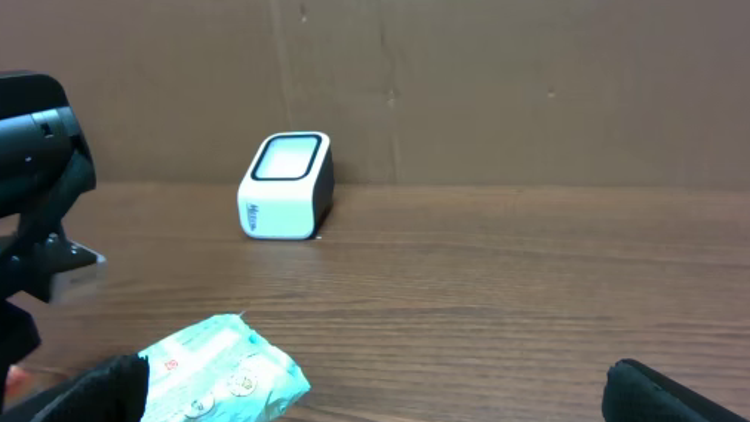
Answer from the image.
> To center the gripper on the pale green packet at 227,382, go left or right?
left
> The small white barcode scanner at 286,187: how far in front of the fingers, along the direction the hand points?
16.2 inches
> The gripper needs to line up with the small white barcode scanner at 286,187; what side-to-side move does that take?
3.9 inches to the left
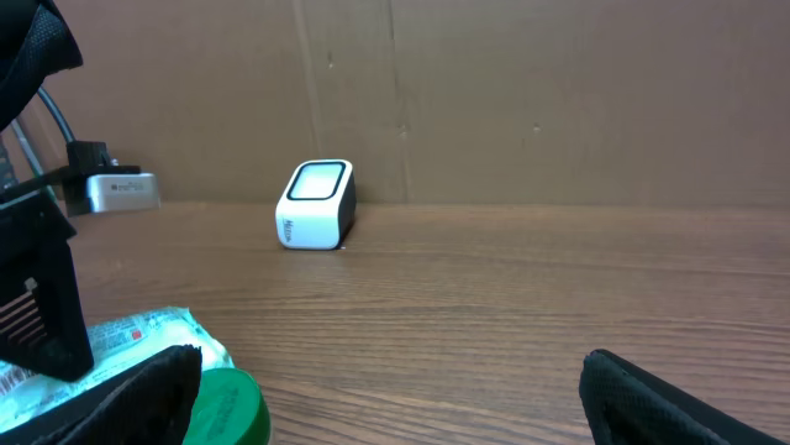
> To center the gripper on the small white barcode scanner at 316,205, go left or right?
left
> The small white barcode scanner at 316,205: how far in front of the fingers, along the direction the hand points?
16.1 inches
